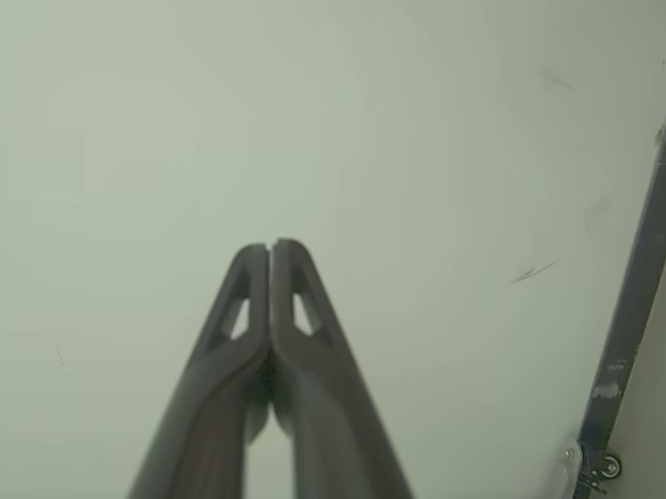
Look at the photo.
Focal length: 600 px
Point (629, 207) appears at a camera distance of 86.4 centimeters.
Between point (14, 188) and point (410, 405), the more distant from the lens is point (410, 405).
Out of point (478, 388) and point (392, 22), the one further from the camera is point (478, 388).
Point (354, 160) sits 78.8 centimeters from the camera.
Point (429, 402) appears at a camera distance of 99.9 centimeters.
